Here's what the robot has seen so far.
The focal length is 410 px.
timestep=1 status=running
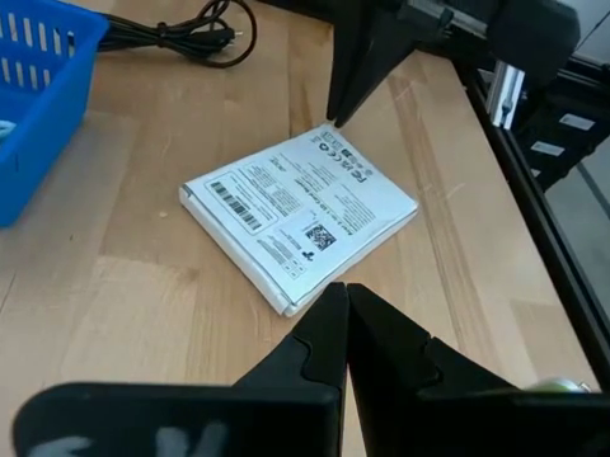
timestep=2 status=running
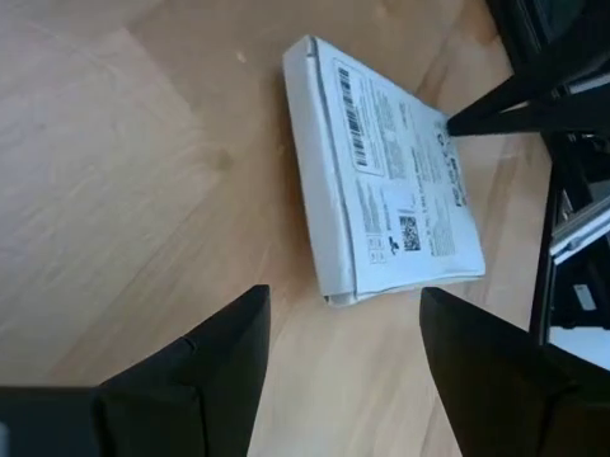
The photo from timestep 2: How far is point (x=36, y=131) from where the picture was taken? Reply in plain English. The image puts point (x=36, y=131) at a depth of 9.1 centimetres.
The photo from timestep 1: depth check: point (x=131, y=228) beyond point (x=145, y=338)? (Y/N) Y
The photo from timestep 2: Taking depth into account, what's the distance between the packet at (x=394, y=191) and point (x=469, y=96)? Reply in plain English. The real-world distance between the packet at (x=394, y=191) and point (x=469, y=96) is approximately 16.8 centimetres.
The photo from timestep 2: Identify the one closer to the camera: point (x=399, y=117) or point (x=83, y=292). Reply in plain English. Comparing point (x=399, y=117) with point (x=83, y=292), the nearer to the camera is point (x=83, y=292).
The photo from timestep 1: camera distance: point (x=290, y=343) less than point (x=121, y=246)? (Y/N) Y
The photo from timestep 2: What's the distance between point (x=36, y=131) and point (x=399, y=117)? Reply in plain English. From point (x=36, y=131) to point (x=399, y=117) it is 13.2 centimetres.
